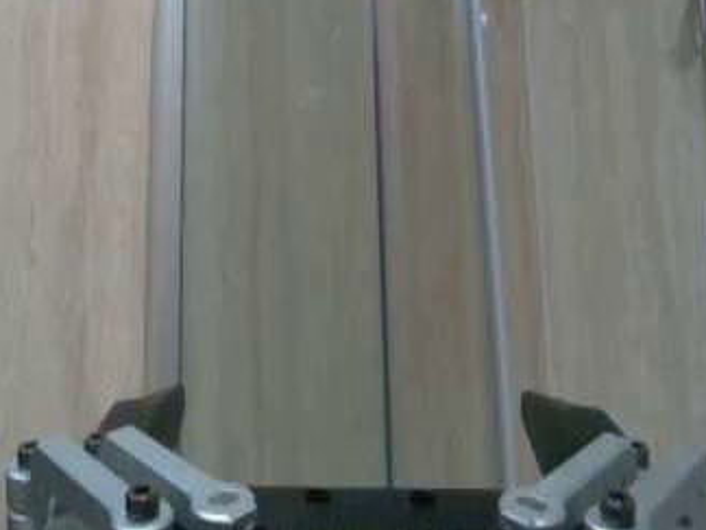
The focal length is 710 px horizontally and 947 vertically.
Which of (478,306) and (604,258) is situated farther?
(604,258)

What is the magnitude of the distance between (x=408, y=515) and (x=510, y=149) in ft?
4.169

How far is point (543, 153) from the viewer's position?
1.416 meters

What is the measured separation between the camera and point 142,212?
85.4 cm

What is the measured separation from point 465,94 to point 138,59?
1.538 ft

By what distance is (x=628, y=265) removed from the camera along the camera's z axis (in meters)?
1.281

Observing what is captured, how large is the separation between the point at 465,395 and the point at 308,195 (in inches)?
8.81

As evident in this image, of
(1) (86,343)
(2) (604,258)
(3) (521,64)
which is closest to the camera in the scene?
(1) (86,343)

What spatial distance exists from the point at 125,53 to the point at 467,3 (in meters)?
0.467

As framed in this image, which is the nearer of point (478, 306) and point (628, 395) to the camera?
point (478, 306)

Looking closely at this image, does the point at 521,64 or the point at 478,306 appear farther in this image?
the point at 521,64

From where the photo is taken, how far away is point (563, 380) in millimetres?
1345

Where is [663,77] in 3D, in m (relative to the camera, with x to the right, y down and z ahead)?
(0.551, -0.254, 1.266)

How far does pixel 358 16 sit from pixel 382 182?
12.5 cm

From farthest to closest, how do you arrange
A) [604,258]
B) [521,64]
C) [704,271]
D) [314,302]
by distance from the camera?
[521,64] → [604,258] → [704,271] → [314,302]

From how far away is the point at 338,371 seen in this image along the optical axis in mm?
642

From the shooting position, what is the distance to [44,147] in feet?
2.569

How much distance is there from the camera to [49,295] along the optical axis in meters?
0.775

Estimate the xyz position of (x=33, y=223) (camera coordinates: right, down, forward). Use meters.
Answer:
(-0.355, -0.036, 0.770)

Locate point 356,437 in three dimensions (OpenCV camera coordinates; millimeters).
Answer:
(2, 108, 619)

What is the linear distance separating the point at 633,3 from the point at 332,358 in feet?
3.148

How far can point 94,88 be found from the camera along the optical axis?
0.827m

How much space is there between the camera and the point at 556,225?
4.541 feet
